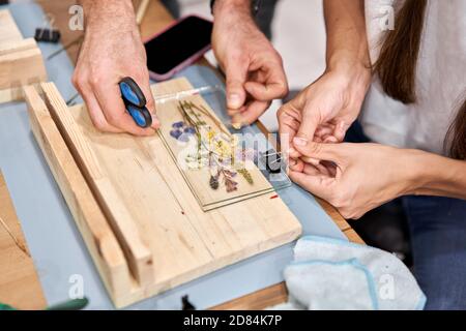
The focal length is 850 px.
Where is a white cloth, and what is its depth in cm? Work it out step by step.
Pixel: (348, 277)
Edge pixels: (285, 269), (423, 293)
Span in the image = sqrt((423 - 285)**2 + (293 - 269)**2) = 140 px
Real span ~ 16.3 cm
Depth = focal length * real span / span in the image = 850 * 16.3 / 140 = 99.0 cm
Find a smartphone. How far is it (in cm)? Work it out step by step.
Pixel: (177, 47)
Edge pixels: (149, 69), (209, 21)
Span in the image = sqrt((209 - 149)**2 + (69 - 21)**2) = 77 px
Real span ~ 12.2 cm
Depth = focal length * real span / span in the image = 850 * 12.2 / 77 = 134.7 cm
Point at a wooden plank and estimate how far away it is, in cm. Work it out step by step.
Pixel: (78, 198)
Edge pixels: (26, 88), (123, 293)
Span in the image = sqrt((123 - 26)**2 + (293 - 88)**2) = 227 px
Real span ~ 26.8 cm
Depth = focal length * real span / span in the image = 850 * 26.8 / 227 = 100.4 cm
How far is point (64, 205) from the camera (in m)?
1.072
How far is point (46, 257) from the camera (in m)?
1.013
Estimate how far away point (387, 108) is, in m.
1.291
